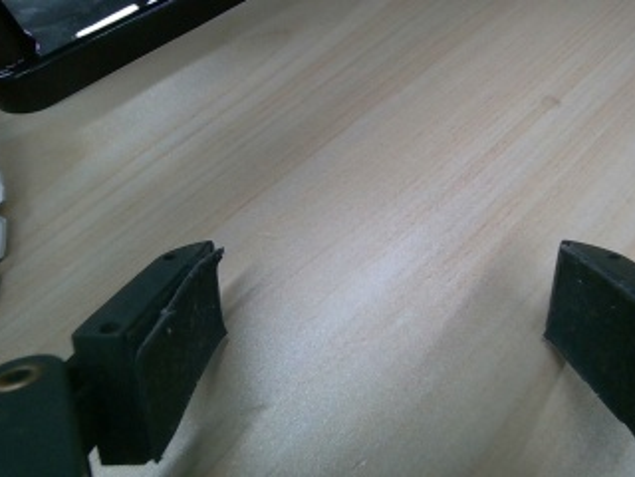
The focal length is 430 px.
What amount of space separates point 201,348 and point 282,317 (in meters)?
0.026

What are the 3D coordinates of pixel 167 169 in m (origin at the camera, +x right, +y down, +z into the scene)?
(-0.044, -0.020, 0.129)

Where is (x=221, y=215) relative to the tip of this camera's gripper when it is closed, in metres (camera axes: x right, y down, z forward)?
(-0.043, -0.014, 0.008)

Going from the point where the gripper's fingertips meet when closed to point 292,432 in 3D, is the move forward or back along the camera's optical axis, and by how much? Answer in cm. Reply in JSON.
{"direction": "back", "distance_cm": 1.9}

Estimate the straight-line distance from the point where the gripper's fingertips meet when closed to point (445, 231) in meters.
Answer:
0.020

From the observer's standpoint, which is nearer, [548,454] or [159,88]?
[548,454]

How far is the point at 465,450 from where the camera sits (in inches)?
3.53

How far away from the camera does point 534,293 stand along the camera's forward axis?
0.105 metres

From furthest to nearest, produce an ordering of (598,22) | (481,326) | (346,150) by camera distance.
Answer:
(598,22) → (346,150) → (481,326)

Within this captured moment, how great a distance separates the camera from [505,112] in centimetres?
13.4

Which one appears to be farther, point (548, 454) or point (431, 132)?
point (431, 132)

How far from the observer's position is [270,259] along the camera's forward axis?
0.373ft

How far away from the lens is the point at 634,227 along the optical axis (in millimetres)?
112

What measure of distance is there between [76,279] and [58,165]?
3.9cm

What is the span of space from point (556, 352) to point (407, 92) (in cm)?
9.0

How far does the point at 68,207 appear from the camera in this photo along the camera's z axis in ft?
0.406

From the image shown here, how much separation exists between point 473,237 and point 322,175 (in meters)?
0.046

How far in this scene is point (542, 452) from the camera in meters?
0.088

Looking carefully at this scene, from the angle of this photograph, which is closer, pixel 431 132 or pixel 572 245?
pixel 572 245

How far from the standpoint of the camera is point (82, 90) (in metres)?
0.146

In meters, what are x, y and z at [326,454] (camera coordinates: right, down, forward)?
(0.002, 0.046, 0.091)

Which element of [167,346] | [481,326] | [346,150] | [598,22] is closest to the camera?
[167,346]

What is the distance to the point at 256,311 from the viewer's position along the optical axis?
0.352 ft

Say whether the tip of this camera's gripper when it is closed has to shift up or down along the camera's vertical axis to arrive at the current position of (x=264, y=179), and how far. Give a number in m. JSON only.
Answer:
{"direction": "up", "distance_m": 0.024}

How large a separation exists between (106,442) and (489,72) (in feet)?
0.481

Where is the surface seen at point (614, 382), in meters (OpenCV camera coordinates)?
(0.049, 0.024, 0.067)

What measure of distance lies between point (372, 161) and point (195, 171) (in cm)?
5.2
